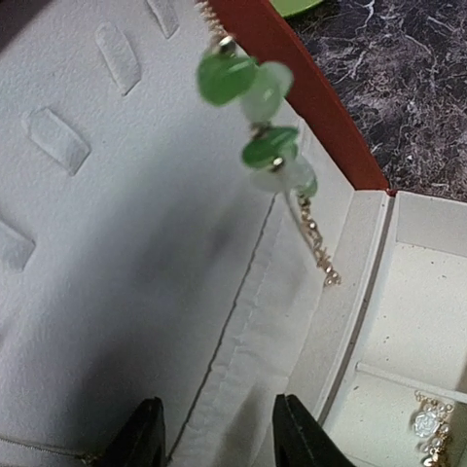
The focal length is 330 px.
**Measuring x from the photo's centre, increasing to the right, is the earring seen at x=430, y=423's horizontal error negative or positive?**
positive

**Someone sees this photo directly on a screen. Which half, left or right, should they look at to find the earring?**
right

